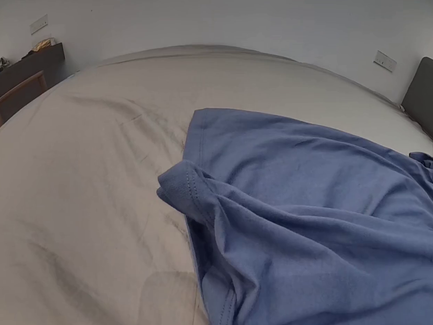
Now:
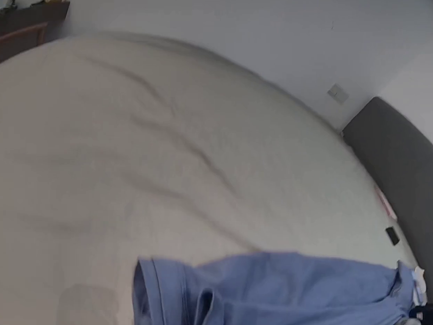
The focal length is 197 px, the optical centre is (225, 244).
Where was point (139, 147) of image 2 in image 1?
[97, 257]
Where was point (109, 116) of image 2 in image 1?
[67, 195]
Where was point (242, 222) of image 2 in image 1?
out of view
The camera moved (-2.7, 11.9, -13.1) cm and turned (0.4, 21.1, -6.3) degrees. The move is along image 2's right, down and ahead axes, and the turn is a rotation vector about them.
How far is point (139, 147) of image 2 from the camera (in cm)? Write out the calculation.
Same point in image 1: (97, 257)
Lens distortion: too large to triangulate
Depth by eye ≈ 21.6 cm
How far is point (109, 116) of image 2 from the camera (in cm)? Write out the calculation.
Same point in image 1: (67, 195)
Lens distortion: too large to triangulate
Depth by eye ≈ 21.9 cm
